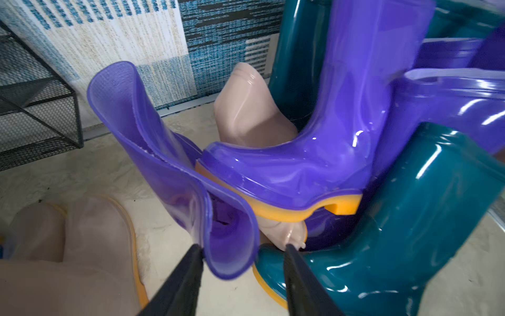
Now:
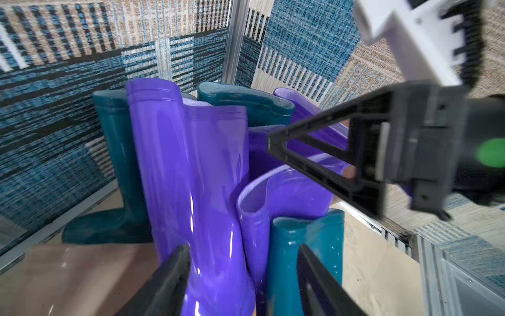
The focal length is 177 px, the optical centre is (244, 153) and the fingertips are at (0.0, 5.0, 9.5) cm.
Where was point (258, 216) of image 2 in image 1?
[429, 86]
